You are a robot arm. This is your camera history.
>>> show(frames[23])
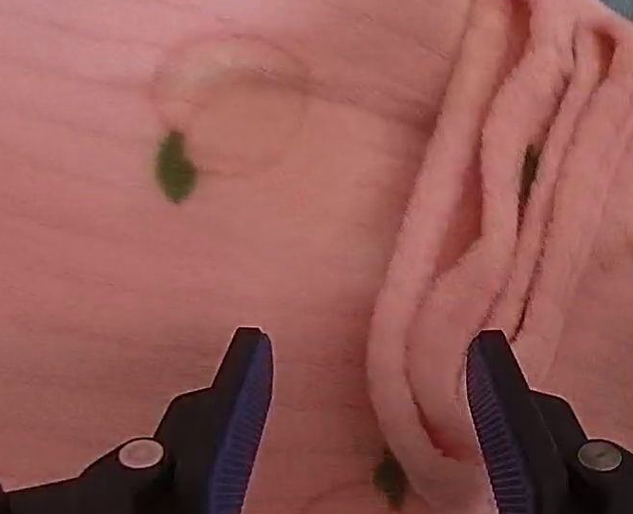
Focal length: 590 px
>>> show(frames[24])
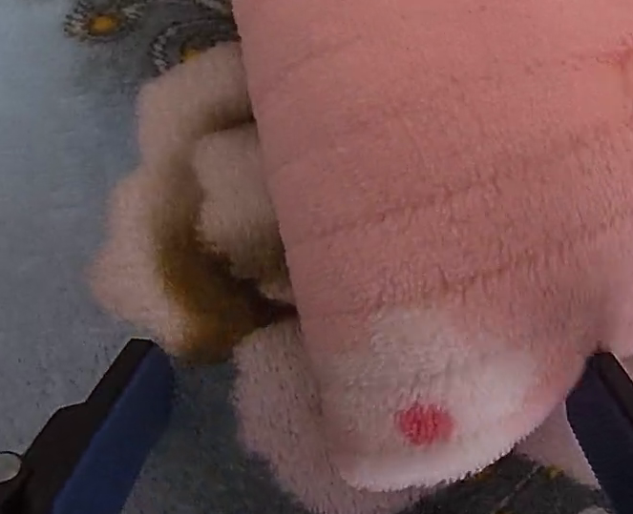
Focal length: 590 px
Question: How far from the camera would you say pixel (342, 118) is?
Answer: 0.09 m

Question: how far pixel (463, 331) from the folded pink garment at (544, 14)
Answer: 0.06 m

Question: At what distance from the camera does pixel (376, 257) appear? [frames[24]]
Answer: 0.09 m

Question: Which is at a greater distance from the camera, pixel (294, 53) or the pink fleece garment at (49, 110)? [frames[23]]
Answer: pixel (294, 53)

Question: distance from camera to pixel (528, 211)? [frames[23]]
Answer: 0.16 m

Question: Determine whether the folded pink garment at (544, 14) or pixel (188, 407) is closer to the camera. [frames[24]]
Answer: the folded pink garment at (544, 14)

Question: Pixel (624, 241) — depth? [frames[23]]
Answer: 0.17 m

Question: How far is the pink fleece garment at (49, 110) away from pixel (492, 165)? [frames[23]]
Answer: 0.12 m

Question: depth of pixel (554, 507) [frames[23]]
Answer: 0.07 m

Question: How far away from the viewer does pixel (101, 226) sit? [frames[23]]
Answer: 0.13 m

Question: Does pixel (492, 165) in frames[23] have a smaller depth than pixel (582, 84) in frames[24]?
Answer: nope

